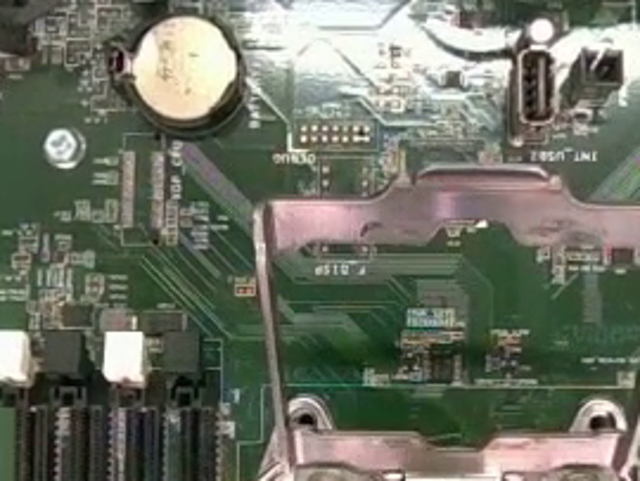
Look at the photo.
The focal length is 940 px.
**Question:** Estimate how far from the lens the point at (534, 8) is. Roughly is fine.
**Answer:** 183 millimeters

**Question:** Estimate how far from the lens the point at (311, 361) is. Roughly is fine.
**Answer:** 177 millimeters

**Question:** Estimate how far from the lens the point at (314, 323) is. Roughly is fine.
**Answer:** 178 millimeters

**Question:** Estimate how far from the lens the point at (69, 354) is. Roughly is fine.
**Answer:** 164 millimeters

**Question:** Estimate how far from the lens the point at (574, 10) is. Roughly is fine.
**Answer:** 182 millimeters

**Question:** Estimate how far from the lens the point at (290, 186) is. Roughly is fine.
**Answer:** 182 millimeters

